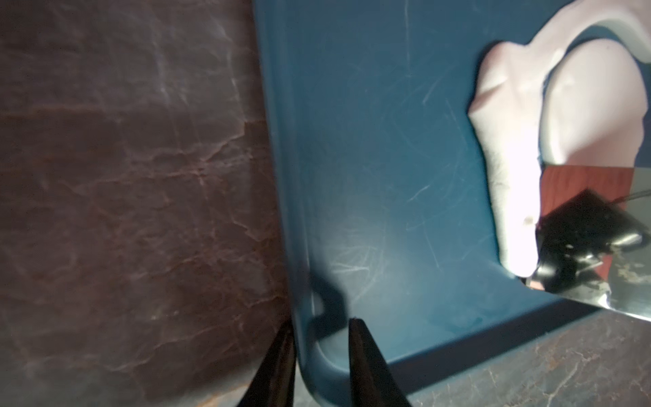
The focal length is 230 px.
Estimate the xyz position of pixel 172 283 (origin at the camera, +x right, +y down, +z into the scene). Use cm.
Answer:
(-5.4, 2.7, 8.1)

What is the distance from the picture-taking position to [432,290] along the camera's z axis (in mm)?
112

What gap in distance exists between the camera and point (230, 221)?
0.276 ft

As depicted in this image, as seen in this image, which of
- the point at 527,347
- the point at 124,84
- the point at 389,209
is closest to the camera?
the point at 124,84

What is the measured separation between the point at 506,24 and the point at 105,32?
15.0 cm

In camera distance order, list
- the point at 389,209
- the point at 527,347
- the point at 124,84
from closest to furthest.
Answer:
the point at 124,84 < the point at 389,209 < the point at 527,347

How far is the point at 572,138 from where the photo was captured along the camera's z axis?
4.39 inches

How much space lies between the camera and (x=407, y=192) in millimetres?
99

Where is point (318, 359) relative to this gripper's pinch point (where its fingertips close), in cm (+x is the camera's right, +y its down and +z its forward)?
(-0.2, 1.4, 0.4)

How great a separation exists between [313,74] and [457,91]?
2.51 inches

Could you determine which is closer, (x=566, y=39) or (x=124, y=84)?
(x=124, y=84)

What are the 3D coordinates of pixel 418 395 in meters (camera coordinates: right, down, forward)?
(0.048, 0.090, 0.114)

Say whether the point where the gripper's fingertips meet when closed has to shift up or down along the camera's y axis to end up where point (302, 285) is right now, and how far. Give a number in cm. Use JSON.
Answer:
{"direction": "up", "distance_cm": 1.9}

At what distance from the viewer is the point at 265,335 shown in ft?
0.309

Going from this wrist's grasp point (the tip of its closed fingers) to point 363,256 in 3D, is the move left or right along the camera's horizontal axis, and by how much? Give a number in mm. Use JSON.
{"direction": "right", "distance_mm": 17}

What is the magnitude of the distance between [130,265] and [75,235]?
17 millimetres

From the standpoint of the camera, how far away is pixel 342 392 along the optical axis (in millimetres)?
102

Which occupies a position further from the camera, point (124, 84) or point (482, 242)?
point (482, 242)

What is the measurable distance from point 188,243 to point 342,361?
8.2cm

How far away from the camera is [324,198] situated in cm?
9.0

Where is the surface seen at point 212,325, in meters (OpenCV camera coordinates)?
(-0.042, 0.045, 0.088)

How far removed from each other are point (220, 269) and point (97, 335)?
43mm

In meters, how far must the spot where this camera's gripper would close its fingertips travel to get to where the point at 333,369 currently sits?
0.022

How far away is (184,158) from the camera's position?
0.077m

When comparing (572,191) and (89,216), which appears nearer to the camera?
(89,216)

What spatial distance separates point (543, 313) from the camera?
141 mm

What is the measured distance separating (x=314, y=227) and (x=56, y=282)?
8.4 centimetres
